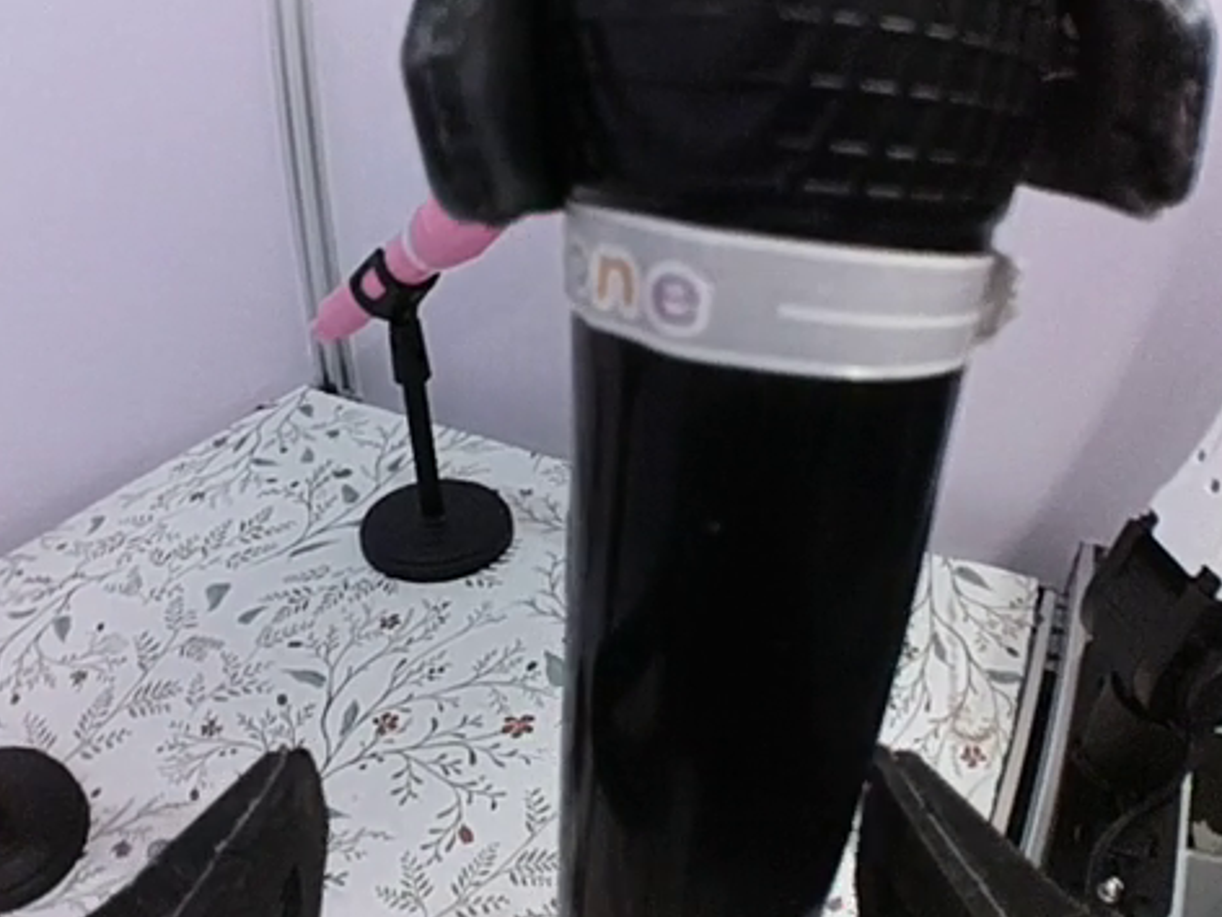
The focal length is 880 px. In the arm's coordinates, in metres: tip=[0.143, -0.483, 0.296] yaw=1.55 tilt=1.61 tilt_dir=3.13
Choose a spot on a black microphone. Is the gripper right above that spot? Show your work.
Black microphone: pixel (762, 625)
Going straight down, the gripper lands at: (588, 799)
Offset right in the picture ≈ 0.014 m
Offset up in the picture ≈ -0.011 m, after correcting for the viewing angle (in raw pixels, the point is above the landing spot)
Picture right, in the arm's axes = (cos(yaw), sin(yaw)) = (cos(1.55), sin(1.55)) = (0.021, 1.000)
Picture up, in the arm's axes = (-sin(yaw), cos(yaw)) = (-1.000, 0.021)
Move = offset right · picture right + offset up · picture up = 0.014 · (0.021, 1.000) + (-0.011) · (-1.000, 0.021) = (0.011, 0.014) m
Target = tip + move = (0.143, -0.483) + (0.011, 0.014) = (0.154, -0.469) m
Distance to move = √(0.011² + 0.014²) = 0.018 m
Lined up (within 0.02 m)? 0.018 < 0.02, so yes
